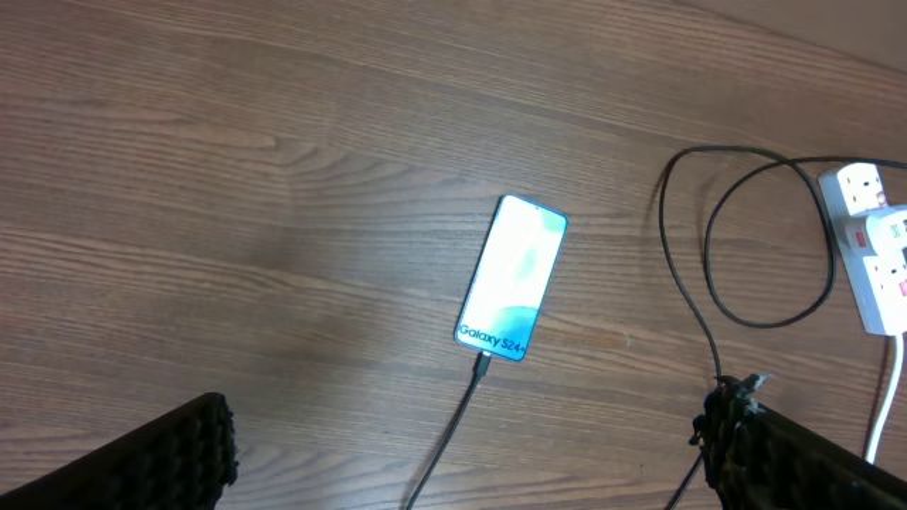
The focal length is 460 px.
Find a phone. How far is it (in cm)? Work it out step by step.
Pixel: (520, 250)
Endpoints: (487, 351), (536, 204)
Size in pixels = sqrt((536 - 487)^2 + (351 - 204)^2) = 155 px
Actual size: about 15.6 cm
Distance = focal length * actual size / size in pixels = 460 * 15.6 / 155 = 46.3 cm
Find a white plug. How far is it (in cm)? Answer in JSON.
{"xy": [870, 221], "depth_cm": 50.2}
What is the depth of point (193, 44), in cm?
42.2
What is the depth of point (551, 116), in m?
0.489
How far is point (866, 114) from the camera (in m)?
0.571
